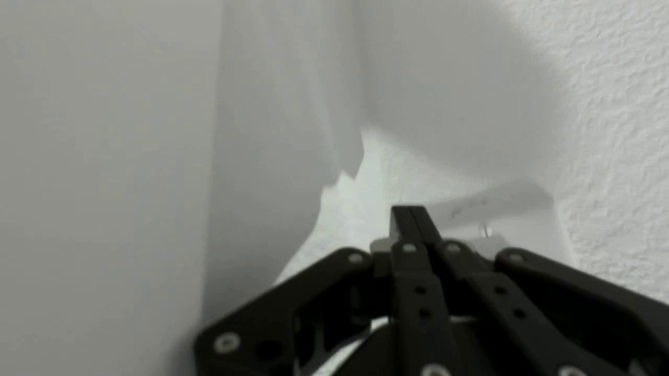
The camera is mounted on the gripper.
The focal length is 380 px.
What depth would a depth sensor at the camera report for the white light switch plate near (x=530, y=229)? -> 7.7 inches.
Let me know the depth of the surface at (x=506, y=288). -> 3.9 inches.
Quick one: depth of the surface at (x=301, y=289)? -> 4.1 inches.
How far away does the surface at (x=178, y=342) sit from the point where this was shot? -> 3.5 inches.
Determine whether the surface at (x=485, y=151) is located at a distance greater than 10 inches from the camera. -> Nope.
Out of the surface at (x=425, y=256) and the surface at (x=458, y=336), which is closer in? -> The surface at (x=458, y=336).
Does the surface at (x=499, y=284) lie beyond 2 inches of the camera? -> Yep.
